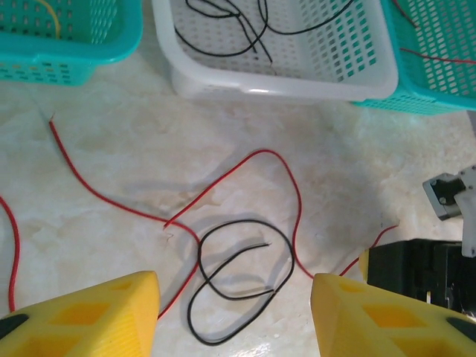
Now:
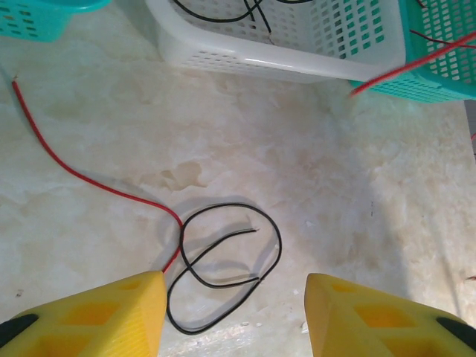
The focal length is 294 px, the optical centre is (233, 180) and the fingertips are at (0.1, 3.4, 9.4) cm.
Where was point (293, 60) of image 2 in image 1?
[293, 87]
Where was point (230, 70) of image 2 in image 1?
[237, 98]
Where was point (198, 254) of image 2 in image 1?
[215, 269]
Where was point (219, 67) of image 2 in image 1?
[227, 96]
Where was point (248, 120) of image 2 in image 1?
[255, 142]
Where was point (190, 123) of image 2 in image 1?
[202, 148]
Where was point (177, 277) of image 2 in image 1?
[197, 291]
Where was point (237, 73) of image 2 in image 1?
[244, 100]
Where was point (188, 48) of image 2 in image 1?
[197, 83]
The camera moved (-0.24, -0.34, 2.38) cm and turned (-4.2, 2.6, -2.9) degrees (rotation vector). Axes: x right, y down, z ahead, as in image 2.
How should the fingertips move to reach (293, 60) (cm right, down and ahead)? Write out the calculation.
Same point in image 1: (293, 87)
Lens distortion: small
Corrected for the turn = (293, 87) rotated by (4.2, -2.6, 2.9) degrees = (286, 67)
Disparity in x = 286 - 293 = -7 px, too small to triangulate
Estimated depth ≈ 22.3 cm
Right of the camera = (x - centre x) × depth / focal length = (293 - 233) × 22.3 / 294 = 4.6 cm
Down from the camera = (y - centre y) × depth / focal length = (60 - 180) × 22.3 / 294 = -9.1 cm
Offset = (right, down, depth) - fingertips = (4.6, -9.1, 22.3) - (0.1, 3.4, 9.4) = (4.5, -12.5, 12.9) cm
Between the fingers? no
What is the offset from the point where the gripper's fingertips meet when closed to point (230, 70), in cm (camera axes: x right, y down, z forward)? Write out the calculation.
Same point in image 1: (237, 98)
Lens distortion: small
Corrected for the turn = (237, 98) rotated by (4.2, -2.6, 2.9) degrees = (228, 74)
Disparity in y = 74 - 70 = 4 px, too small to triangulate
Estimated depth ≈ 29.8 cm
Right of the camera ≈ -0.2 cm
Down from the camera ≈ -11.3 cm
Offset = (right, down, depth) - fingertips = (-0.2, -11.3, 29.8) - (0.1, 3.4, 9.4) = (-0.3, -14.7, 20.4) cm
Between the fingers? no
